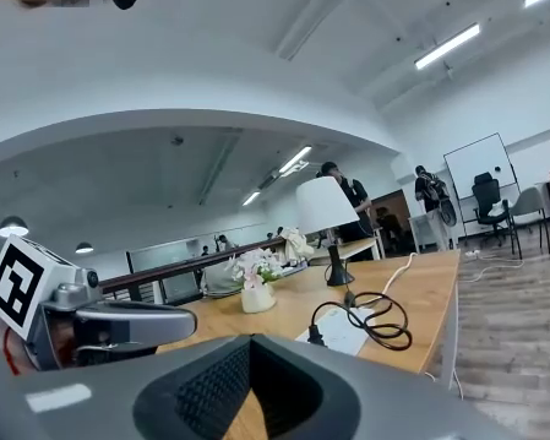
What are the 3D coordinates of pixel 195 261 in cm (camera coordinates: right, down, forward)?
(-48.5, 25.0, 104.5)

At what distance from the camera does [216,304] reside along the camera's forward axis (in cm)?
71.5

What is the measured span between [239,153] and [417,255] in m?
4.075

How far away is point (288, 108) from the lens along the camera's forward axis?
6.272 feet

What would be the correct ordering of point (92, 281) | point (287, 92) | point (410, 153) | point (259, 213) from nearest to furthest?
point (92, 281)
point (287, 92)
point (410, 153)
point (259, 213)

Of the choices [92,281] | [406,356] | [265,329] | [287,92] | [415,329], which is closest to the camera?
[92,281]

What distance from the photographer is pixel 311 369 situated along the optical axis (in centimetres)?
6.0

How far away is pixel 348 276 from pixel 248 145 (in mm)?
3867

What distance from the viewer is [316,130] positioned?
219.0 cm

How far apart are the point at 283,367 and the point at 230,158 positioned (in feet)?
14.755

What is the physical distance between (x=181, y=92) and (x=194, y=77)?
0.269 m

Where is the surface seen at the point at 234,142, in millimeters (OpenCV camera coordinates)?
(-784, -1572, 3603)

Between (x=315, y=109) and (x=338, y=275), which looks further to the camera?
(x=315, y=109)

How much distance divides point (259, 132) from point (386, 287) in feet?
12.453

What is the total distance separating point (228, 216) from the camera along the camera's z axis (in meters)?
5.666

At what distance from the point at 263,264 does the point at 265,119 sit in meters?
1.634

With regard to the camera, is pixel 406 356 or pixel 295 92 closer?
pixel 406 356

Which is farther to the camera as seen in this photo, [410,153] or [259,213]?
[259,213]

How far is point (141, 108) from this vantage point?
3.478 feet

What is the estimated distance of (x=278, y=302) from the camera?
0.567 m

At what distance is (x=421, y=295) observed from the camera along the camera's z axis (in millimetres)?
329

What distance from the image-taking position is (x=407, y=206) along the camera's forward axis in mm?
3634

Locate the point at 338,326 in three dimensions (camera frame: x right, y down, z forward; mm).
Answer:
(108, 169, 267)
